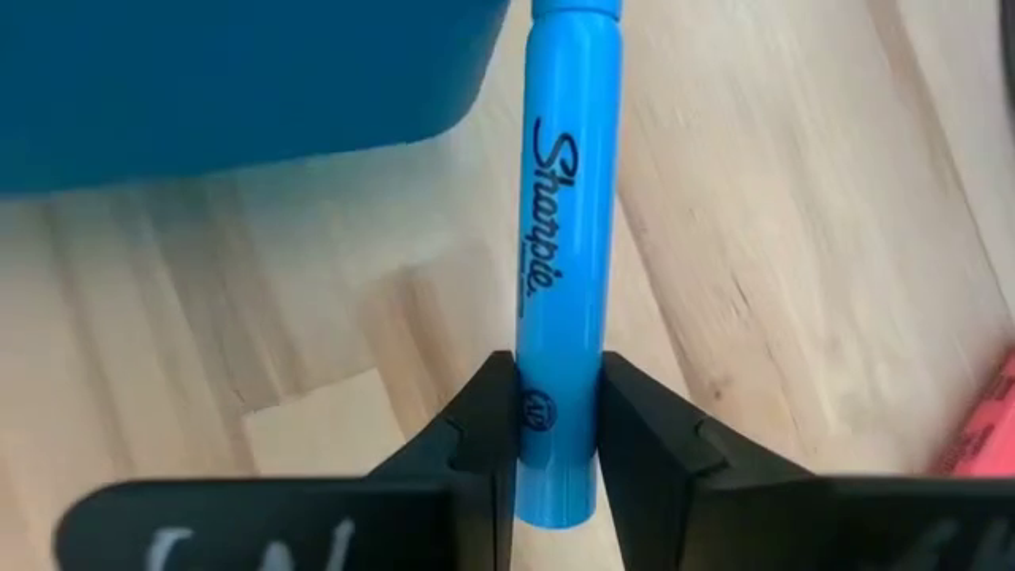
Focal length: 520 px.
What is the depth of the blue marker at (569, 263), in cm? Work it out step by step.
True span ~ 1.5 cm
Endpoints: (518, 262), (607, 265)
Apparent span = sqrt((607 - 518)**2 + (265 - 262)**2) = 89 px
Distance from the camera = focal length * true span / apparent span = 520 * 1.5 / 89 = 8.8 cm
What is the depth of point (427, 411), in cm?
15.8
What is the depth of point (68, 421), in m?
0.141
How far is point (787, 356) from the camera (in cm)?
18.2
